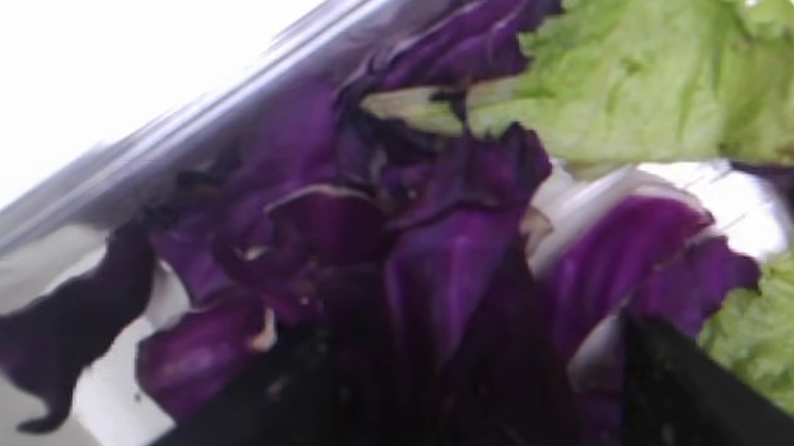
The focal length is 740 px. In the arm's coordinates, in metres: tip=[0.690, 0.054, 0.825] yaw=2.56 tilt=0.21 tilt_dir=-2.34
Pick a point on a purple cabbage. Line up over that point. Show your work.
Purple cabbage: at (446, 236)
Going straight down, the gripper lands at: (482, 370)
Offset right in the picture ~ -0.006 m
Offset up in the picture ~ 0.024 m
Picture right, in the arm's axes = (cos(yaw), sin(yaw)) = (cos(2.56), sin(2.56)) = (-0.836, 0.549)
Picture up, in the arm's axes = (-sin(yaw), cos(yaw)) = (-0.549, -0.836)
Move = offset right * picture right + offset up * picture up = -0.006 * (-0.836, 0.549) + 0.024 * (-0.549, -0.836) = (-0.008, -0.023) m
New position = tip + move = (0.690, 0.054) + (-0.008, -0.023) = (0.682, 0.031) m
Distance to move = sqrt((-0.008)**2 + (-0.023)**2) = 0.024 m
Lined up to begin with (within 0.02 m)? 0.024 >= 0.02, so no
